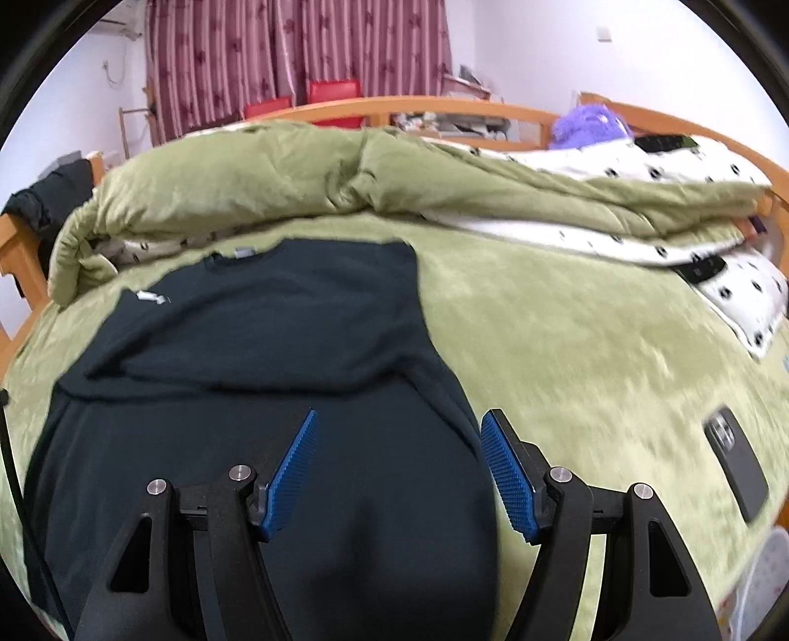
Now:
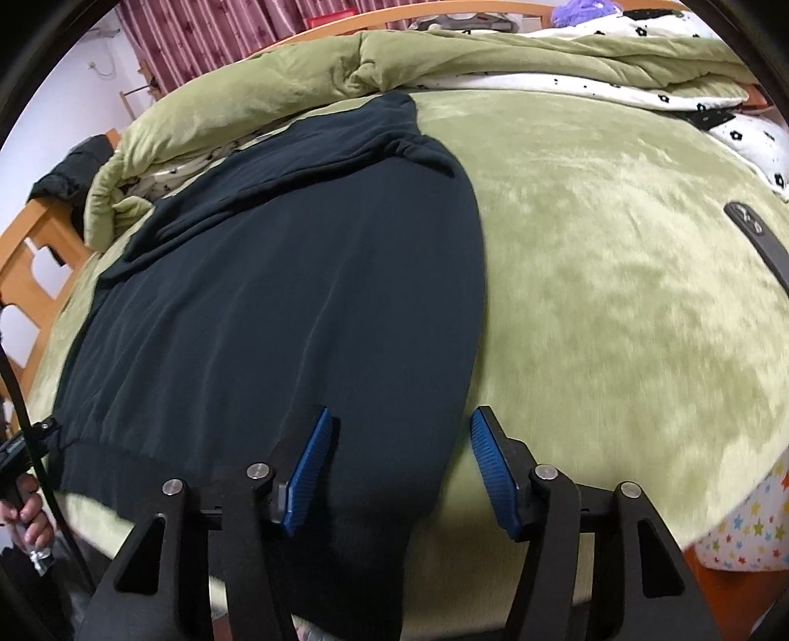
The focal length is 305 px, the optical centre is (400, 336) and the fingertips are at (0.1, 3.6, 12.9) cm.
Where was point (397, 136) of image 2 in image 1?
[410, 360]
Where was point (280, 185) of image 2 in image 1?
[270, 389]
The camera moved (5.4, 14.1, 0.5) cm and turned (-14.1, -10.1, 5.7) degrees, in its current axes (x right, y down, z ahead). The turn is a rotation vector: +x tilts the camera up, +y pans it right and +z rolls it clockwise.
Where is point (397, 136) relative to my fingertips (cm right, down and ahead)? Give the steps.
Same point in image 1: (410, 360)
Lens distortion: too large to triangulate
Depth by eye ≈ 24.4 cm
Right of the camera ≈ -0.3 cm
Down from the camera ≈ -18.9 cm
From the fingertips = (right, down, depth) - fingertips = (-0.3, -18.9, 24.4) - (0.1, 3.6, 12.9) = (-0.4, -22.5, 11.5) cm
Would the fingertips close on that exact spot? no
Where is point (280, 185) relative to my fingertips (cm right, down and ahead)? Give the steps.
Same point in image 1: (270, 389)
Lens distortion: too large to triangulate
Depth by eye ≈ 25.8 cm
Right of the camera ≈ -11.9 cm
Down from the camera ≈ -15.0 cm
From the fingertips = (right, down, depth) - fingertips = (-11.9, -15.0, 25.8) - (0.1, 3.6, 12.9) = (-12.0, -18.6, 12.9) cm
Would the fingertips close on that exact spot? no
